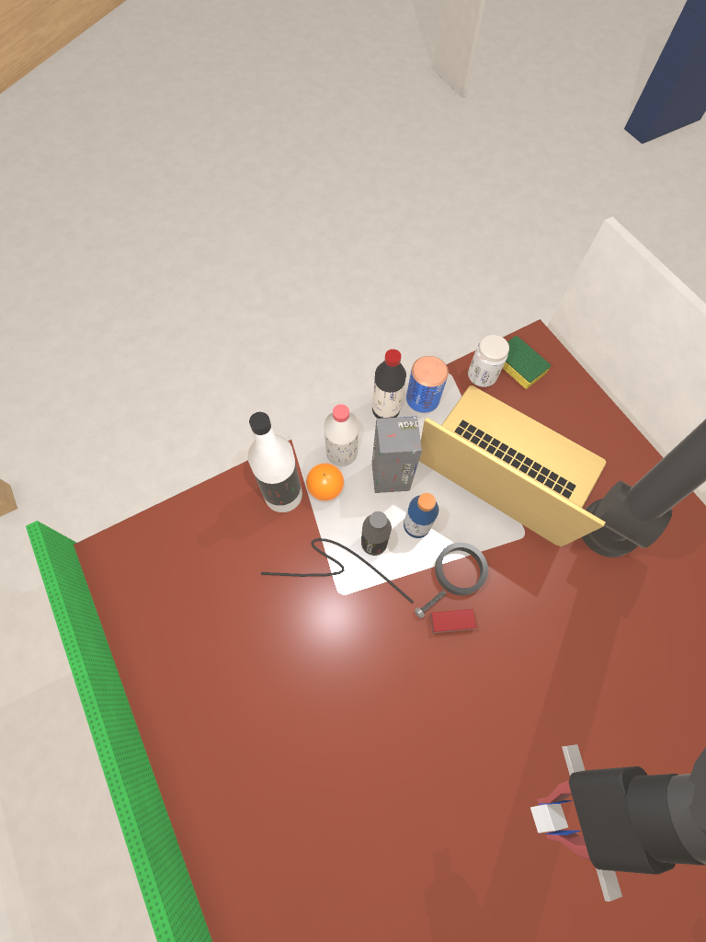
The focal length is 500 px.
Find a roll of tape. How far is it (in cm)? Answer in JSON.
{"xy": [472, 552], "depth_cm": 95.4}
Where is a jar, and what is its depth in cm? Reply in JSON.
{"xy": [488, 361], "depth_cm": 103.9}
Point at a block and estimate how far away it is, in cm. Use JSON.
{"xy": [549, 818], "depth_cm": 54.2}
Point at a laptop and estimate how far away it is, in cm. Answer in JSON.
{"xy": [521, 453], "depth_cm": 104.3}
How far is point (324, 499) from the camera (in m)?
0.975
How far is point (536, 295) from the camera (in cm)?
241.2
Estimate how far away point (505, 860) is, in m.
0.776
